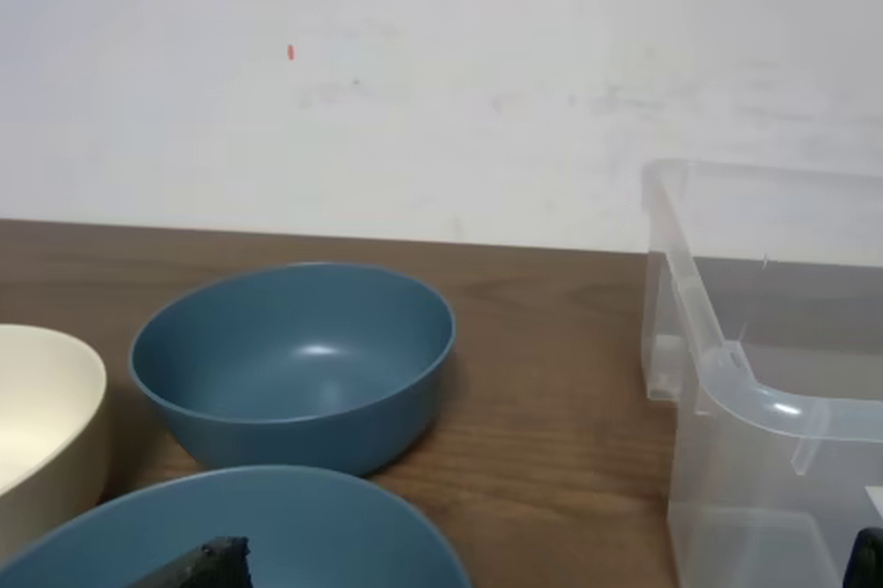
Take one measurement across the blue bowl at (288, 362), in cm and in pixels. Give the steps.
Actual size: about 15.4 cm
Opposite edges: (130, 357), (438, 373)
Size in the image = sqrt((438 - 130)^2 + (373 - 357)^2) = 308 px
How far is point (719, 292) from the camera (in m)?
0.449
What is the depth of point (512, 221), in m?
0.592
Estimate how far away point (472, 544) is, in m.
0.299
